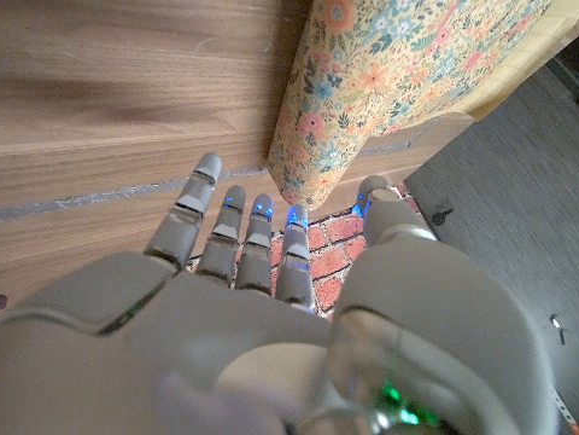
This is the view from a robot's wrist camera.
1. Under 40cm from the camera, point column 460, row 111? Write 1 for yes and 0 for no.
0
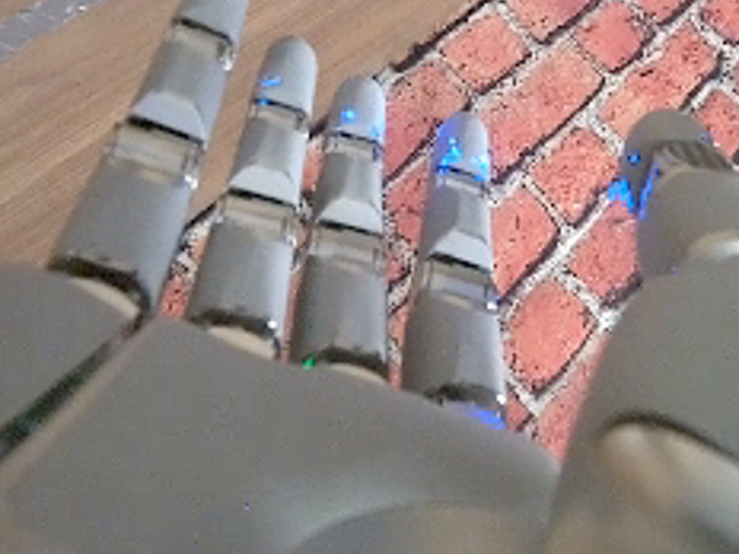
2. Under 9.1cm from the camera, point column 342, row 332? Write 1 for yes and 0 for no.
0
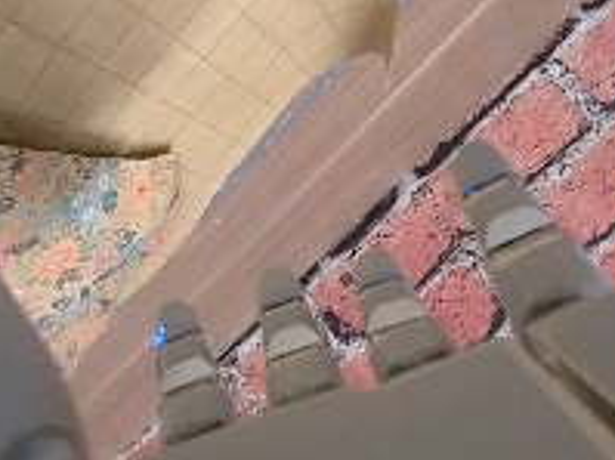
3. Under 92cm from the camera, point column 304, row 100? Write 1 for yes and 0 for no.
1
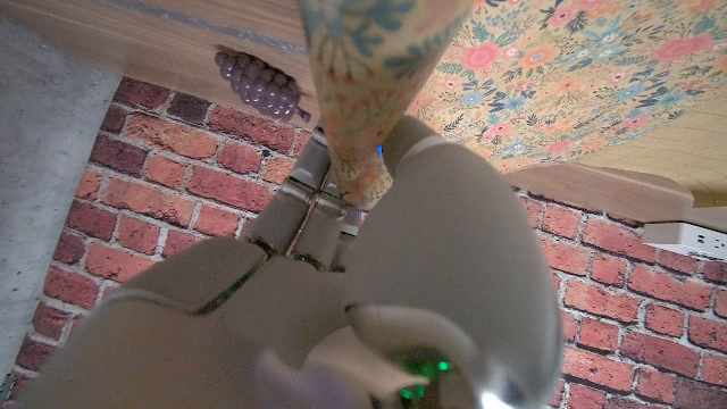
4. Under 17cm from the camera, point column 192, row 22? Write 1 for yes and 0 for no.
0
